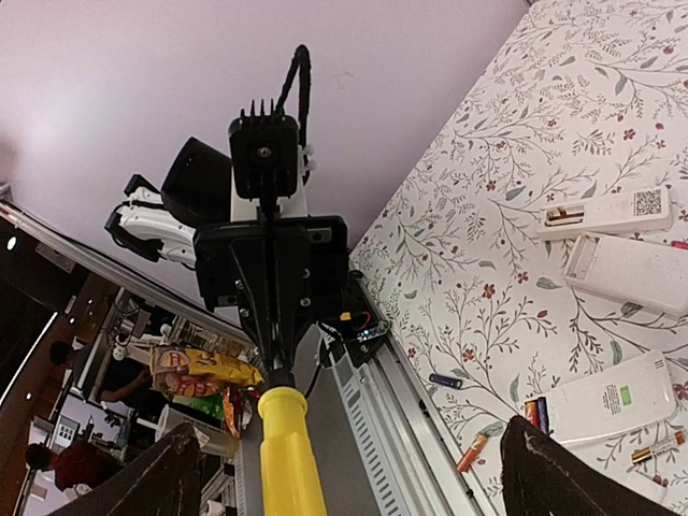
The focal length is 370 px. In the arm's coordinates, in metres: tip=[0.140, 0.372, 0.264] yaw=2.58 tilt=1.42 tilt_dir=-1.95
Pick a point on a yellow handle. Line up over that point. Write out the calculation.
Yellow handle: pixel (289, 456)
Spot straight below the gripper: (611, 480)
Error right in the image ≈ -0.017 m
Error up in the image ≈ -0.001 m
Image right, in the arm's axes = (cos(yaw), sin(yaw)) = (cos(2.58), sin(2.58)) = (-0.846, 0.533)
Image up, in the arm's axes = (-sin(yaw), cos(yaw)) = (-0.533, -0.846)
Move = error right · image right + error up · image up = -0.017 · (-0.846, 0.533) + (-0.001) · (-0.533, -0.846) = (0.015, -0.008) m
New position = tip + move = (0.140, 0.372) + (0.015, -0.008) = (0.155, 0.364) m
Length of the move = √(0.015² + (-0.008)²) = 0.017 m
Lined up already (within 0.02 m)? 0.017 < 0.02, so yes
